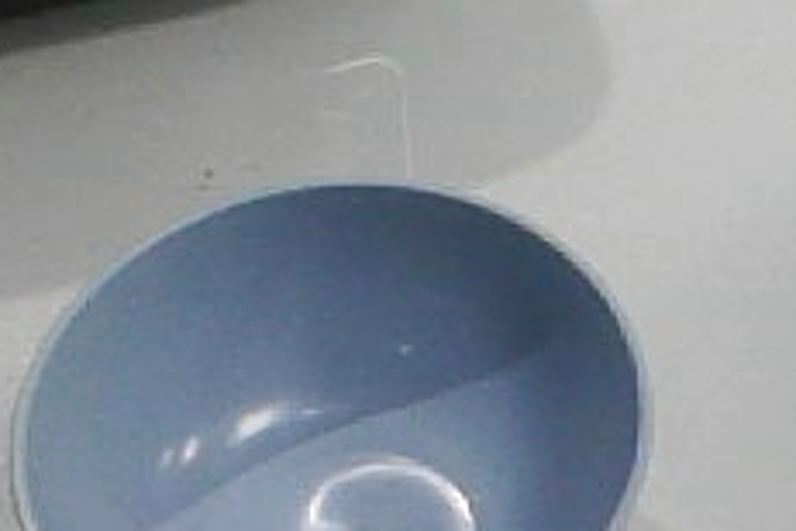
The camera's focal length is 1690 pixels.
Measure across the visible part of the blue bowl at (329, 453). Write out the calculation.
Physical span ≈ 13.3 cm
Edge pixels: (15, 441), (646, 441)
Apparent span = 646 − 15 = 631 px
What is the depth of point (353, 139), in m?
0.48
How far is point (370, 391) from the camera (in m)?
0.41
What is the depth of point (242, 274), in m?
0.40
